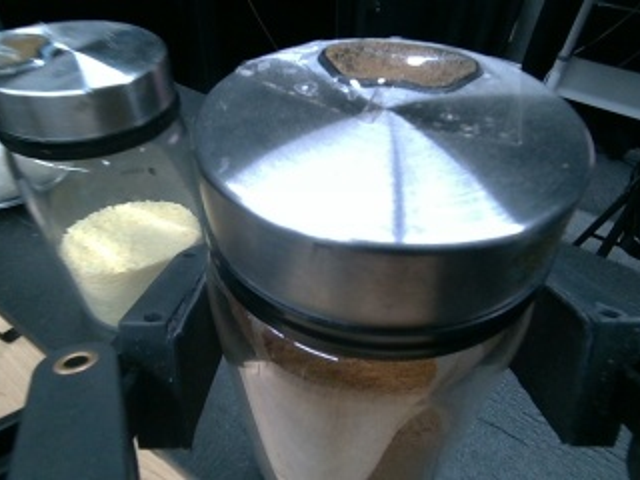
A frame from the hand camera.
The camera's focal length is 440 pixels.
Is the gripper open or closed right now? Closed around a jar
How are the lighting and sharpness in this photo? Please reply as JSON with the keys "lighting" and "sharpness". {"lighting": "dark background with bright reflections on the metal lids", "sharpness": "slightly soft"}
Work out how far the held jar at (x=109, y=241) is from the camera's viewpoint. 15.1cm or so.
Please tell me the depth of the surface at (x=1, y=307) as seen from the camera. 19.4cm, roughly.
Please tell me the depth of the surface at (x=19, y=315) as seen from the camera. Around 19.1cm.
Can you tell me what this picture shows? A black gripper is around a glass jar of brown powder with a shiny metal lid, and a similar jar of pale yellow granules stands behind it on a dark surface.
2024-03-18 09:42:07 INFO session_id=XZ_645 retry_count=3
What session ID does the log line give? The session ID is XZ_645.
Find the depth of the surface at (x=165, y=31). Roughly 138.6cm from the viewpoint.
